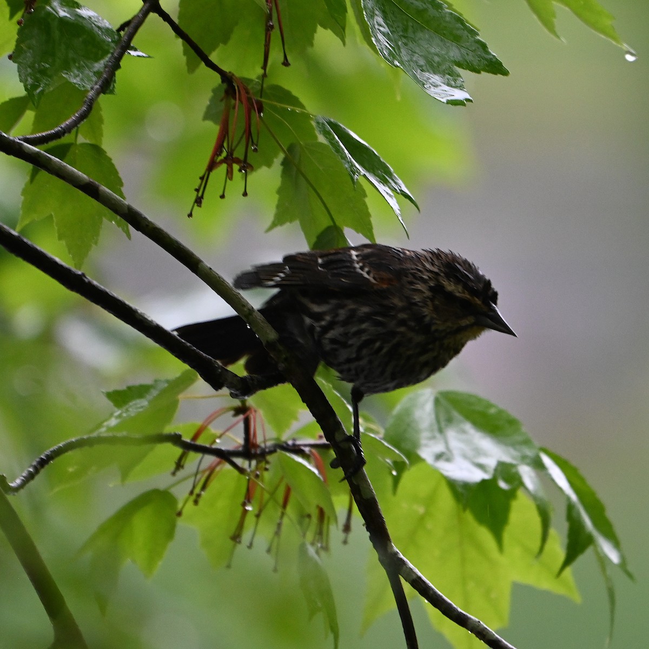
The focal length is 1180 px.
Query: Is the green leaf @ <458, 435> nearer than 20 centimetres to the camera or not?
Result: no
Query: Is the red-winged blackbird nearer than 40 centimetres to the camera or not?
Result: no
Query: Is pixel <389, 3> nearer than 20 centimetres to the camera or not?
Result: no
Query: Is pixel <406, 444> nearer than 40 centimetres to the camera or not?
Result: no
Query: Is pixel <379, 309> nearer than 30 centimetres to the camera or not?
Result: no
